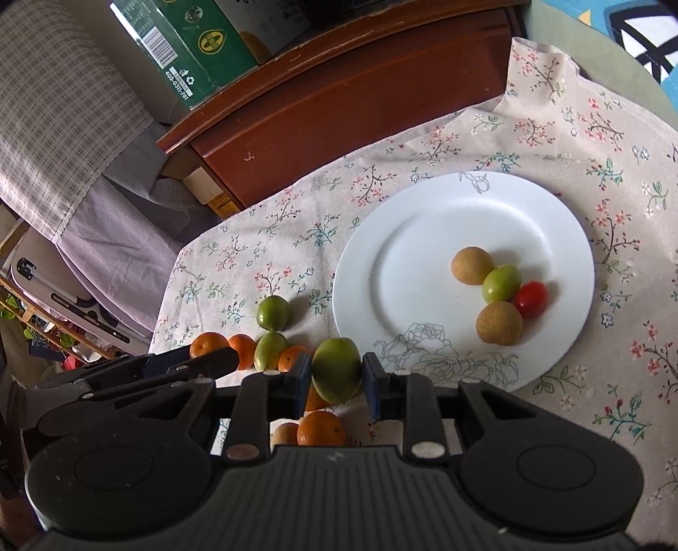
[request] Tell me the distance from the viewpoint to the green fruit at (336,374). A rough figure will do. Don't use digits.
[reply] Five inches.
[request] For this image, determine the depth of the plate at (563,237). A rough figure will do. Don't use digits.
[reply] Seven inches.
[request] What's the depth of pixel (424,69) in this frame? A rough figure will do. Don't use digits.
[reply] Eleven inches.
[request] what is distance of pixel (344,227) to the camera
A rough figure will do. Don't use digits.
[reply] Thirteen inches.
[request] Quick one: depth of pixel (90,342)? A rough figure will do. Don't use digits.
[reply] Twenty-eight inches.
